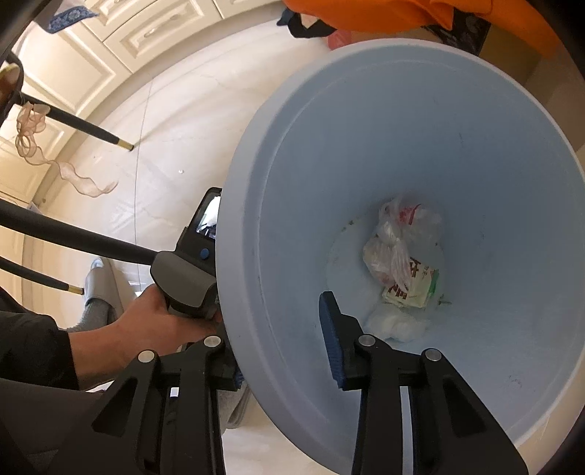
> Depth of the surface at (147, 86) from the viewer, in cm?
Close to 60.5 cm.
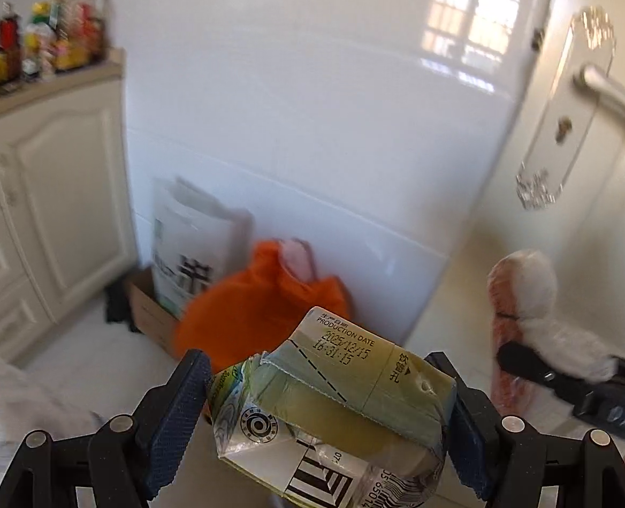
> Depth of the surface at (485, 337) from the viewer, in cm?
Close to 46.0 cm.
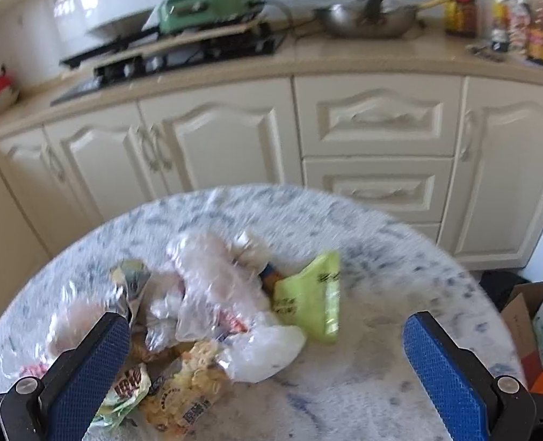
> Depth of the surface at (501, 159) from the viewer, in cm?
Close to 71.8 cm.
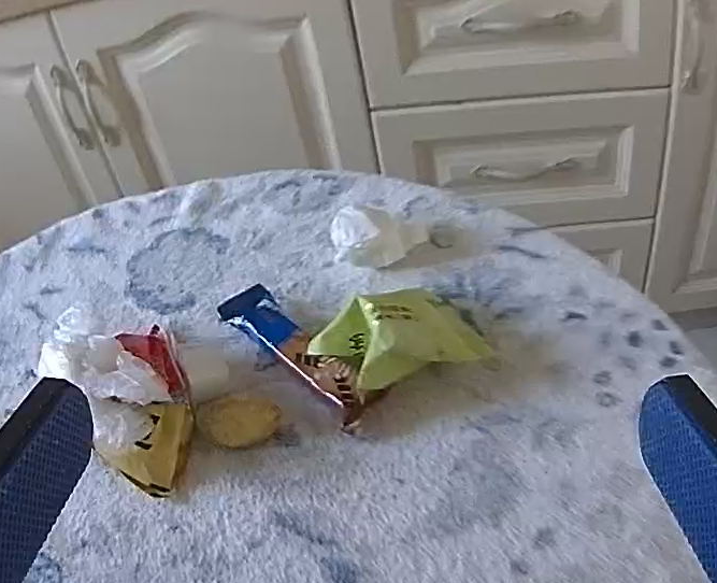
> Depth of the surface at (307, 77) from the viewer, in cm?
Close to 80.6 cm.
